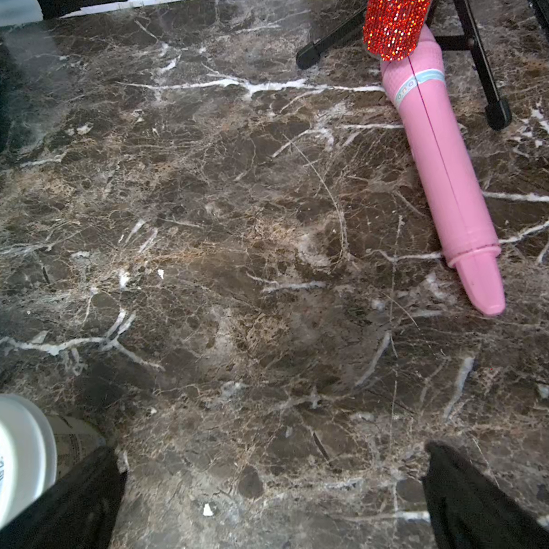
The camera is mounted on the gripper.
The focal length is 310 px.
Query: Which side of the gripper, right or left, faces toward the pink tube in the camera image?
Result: right
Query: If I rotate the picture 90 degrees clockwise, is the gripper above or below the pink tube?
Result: above
